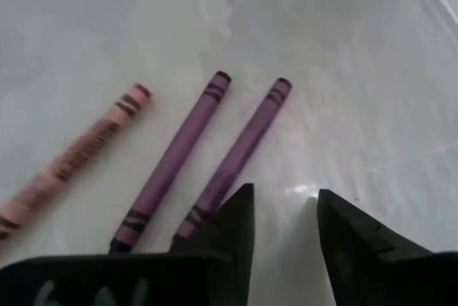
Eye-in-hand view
Operator: Looking at this photo, which side of the pink crayon at (14, 215) holds the purple crayon at (206, 205), right or left?
Robot: right
Operator: Which way would a fan aimed from the purple crayon at (206, 205) at the pink crayon at (14, 215) push the air, left or right as seen by the camera?
Robot: left
